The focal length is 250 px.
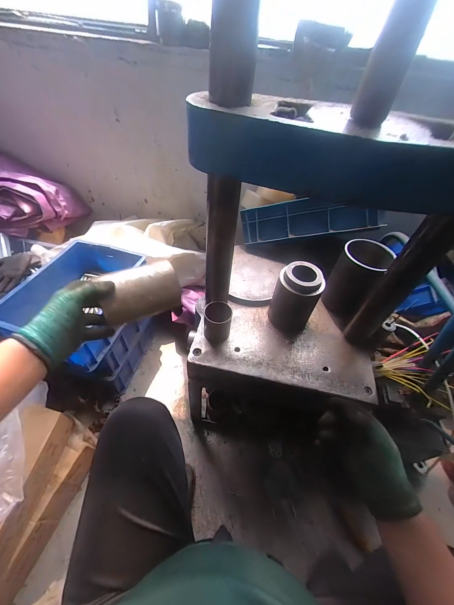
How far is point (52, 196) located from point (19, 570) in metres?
1.119

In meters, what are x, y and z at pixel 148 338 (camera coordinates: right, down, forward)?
(-0.346, 0.160, 1.121)

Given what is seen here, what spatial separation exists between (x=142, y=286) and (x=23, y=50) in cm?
106.9

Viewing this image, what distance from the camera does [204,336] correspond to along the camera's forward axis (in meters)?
0.667

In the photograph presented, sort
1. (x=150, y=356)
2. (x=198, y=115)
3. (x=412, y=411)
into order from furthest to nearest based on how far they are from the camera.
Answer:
1. (x=150, y=356)
2. (x=412, y=411)
3. (x=198, y=115)

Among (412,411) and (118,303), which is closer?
(118,303)

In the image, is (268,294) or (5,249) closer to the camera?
(268,294)

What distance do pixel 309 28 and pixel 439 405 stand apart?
1082 mm

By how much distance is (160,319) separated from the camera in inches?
46.10

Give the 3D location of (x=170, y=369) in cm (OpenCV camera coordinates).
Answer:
(-23.6, 28.4, 106.5)

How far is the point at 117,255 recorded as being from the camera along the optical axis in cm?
93.7

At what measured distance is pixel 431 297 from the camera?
0.754m

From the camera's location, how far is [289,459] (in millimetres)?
859

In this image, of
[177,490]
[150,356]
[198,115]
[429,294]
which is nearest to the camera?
[198,115]

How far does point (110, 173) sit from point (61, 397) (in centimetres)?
92.7

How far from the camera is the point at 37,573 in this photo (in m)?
0.662

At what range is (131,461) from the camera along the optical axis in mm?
449

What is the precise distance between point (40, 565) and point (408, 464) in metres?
1.096

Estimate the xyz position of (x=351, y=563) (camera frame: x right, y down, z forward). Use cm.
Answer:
(33.2, 69.7, 67.6)

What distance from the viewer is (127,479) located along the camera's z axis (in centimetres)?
43.8

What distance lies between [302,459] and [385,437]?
22.75 inches

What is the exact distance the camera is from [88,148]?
1.060 metres

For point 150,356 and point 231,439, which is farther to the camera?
point 150,356
